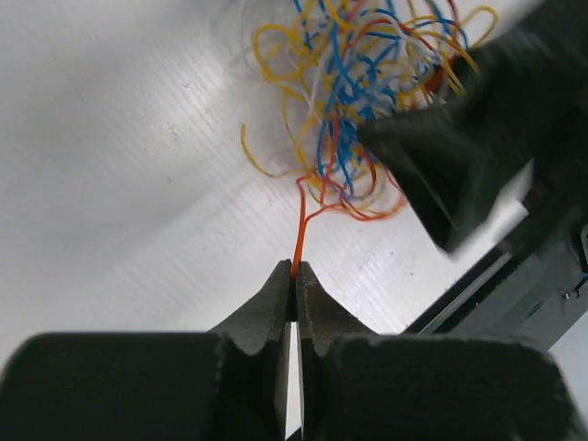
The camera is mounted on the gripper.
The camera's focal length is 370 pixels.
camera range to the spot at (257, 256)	22.4 centimetres
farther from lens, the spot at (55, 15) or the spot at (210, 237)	the spot at (210, 237)
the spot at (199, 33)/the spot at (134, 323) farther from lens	the spot at (134, 323)
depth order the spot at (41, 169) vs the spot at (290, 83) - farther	the spot at (290, 83)
